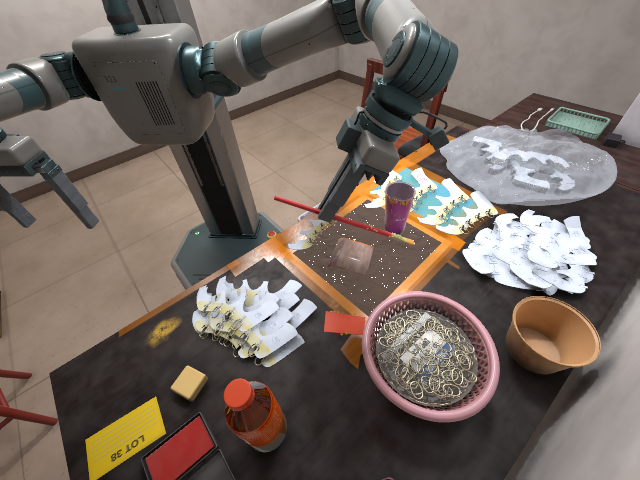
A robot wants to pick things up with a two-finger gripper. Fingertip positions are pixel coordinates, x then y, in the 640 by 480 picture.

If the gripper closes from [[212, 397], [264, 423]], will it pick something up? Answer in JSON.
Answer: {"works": true}

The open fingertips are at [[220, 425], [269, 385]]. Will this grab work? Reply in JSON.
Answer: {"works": true}

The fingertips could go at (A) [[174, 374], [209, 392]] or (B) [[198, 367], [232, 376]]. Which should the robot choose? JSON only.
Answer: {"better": "A", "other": "finger_hits_object"}

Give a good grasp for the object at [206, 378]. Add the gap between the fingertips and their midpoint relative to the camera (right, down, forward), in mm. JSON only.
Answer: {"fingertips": [[176, 377], [205, 391]], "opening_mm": 74, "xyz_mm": [-258, 288, 604]}

